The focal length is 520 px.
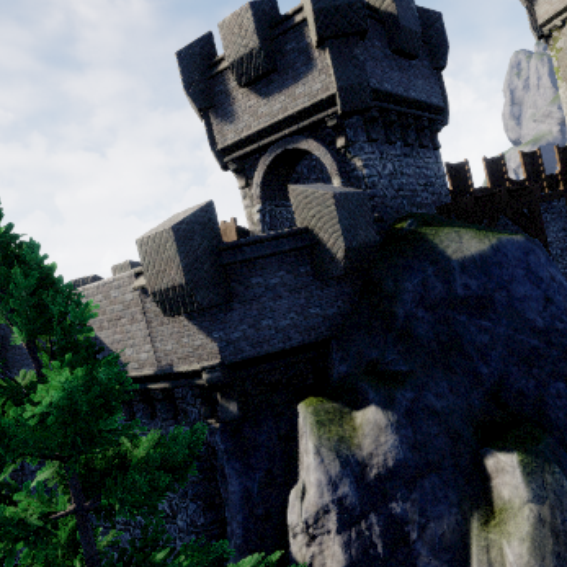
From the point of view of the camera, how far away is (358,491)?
31.8 feet

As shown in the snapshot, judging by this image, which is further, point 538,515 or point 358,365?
point 358,365

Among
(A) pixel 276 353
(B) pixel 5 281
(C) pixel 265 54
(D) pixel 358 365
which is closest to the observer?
(B) pixel 5 281

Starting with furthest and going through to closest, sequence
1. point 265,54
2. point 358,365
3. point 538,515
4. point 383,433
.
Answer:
1. point 265,54
2. point 358,365
3. point 383,433
4. point 538,515

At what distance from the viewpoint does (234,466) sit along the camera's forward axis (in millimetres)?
11795

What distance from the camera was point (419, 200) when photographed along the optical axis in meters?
15.6

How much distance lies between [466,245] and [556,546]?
6.79 meters

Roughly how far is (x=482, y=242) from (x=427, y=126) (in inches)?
216

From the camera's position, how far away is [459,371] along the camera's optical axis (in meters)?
10.6

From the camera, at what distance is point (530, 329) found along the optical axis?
11291mm

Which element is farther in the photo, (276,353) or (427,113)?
(427,113)

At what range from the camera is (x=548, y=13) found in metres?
26.0

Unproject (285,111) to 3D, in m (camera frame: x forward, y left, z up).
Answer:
(14.74, -0.12, 4.79)

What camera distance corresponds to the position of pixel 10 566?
652 cm

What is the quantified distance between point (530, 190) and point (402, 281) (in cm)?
697

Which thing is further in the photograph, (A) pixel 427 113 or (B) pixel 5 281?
(A) pixel 427 113

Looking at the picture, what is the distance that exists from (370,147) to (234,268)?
5.26 m

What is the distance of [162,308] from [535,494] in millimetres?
8365

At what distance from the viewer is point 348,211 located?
1145cm

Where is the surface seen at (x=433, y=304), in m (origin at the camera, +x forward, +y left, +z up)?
(11.60, -3.47, -0.48)

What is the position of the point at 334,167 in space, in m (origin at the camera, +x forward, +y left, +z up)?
(14.20, -1.44, 3.17)

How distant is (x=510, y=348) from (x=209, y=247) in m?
6.95

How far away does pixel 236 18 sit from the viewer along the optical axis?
579 inches
